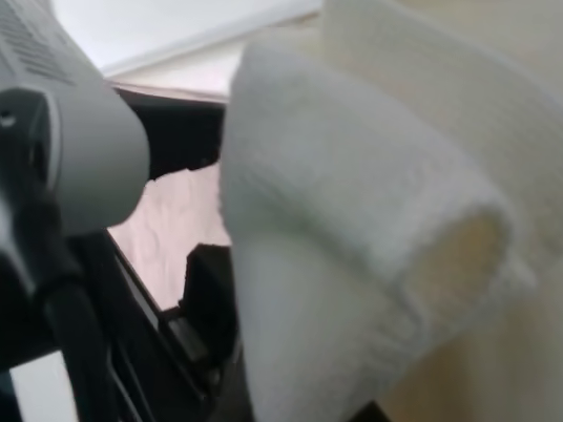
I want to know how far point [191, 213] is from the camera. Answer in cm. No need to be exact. 32 cm
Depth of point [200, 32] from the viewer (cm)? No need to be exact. 28 cm
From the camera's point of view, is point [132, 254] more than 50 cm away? No
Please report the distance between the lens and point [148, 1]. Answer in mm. 308 mm
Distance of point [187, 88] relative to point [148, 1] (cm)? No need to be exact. 5 cm
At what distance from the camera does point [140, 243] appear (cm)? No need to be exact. 38 cm
